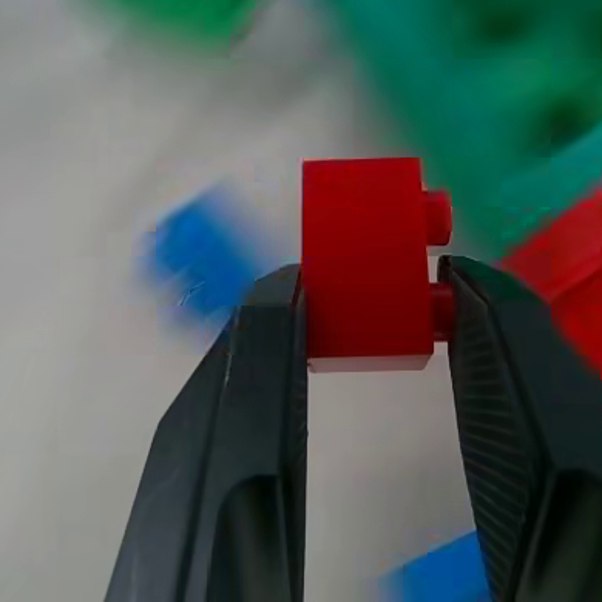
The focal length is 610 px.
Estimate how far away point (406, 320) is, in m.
0.090
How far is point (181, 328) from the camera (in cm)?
17.1
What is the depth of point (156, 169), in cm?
20.6
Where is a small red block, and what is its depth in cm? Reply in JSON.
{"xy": [363, 260], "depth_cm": 9.3}
